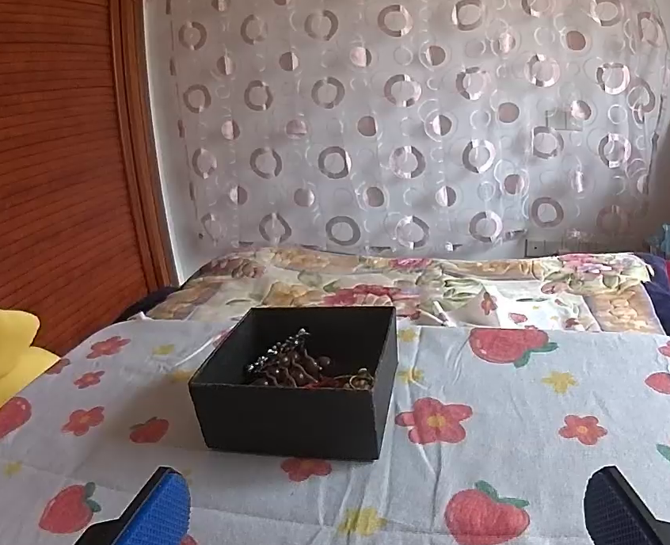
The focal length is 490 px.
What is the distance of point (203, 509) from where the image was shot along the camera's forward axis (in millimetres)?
274

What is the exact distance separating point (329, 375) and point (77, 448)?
0.224 m

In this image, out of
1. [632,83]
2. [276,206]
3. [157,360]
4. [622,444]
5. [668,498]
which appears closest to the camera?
[668,498]

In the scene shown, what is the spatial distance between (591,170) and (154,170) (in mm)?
2057

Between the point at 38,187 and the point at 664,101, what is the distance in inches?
91.86

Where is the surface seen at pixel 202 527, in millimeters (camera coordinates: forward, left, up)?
(259, 84, -151)

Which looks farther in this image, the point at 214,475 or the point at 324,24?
the point at 324,24

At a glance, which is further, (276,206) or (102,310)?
(276,206)

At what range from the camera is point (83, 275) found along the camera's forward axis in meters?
1.160

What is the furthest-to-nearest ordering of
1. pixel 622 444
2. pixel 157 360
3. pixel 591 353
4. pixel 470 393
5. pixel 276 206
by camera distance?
1. pixel 276 206
2. pixel 157 360
3. pixel 591 353
4. pixel 470 393
5. pixel 622 444

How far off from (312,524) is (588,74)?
2131 mm

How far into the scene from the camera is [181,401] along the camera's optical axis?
0.399 metres

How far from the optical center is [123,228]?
1.334 metres

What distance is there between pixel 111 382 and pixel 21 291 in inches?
27.35

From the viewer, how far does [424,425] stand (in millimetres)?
332

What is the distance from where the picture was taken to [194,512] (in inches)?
10.72

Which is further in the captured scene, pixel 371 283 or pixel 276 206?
pixel 276 206

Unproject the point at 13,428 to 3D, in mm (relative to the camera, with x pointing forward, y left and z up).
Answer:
(377, 314, -135)

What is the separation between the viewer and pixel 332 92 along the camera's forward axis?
6.835ft

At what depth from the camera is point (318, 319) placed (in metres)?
0.410

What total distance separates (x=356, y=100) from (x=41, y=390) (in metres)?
1.894

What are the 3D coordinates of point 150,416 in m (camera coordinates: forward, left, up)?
(0.383, 0.160, -0.117)

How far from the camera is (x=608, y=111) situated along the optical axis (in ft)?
5.919
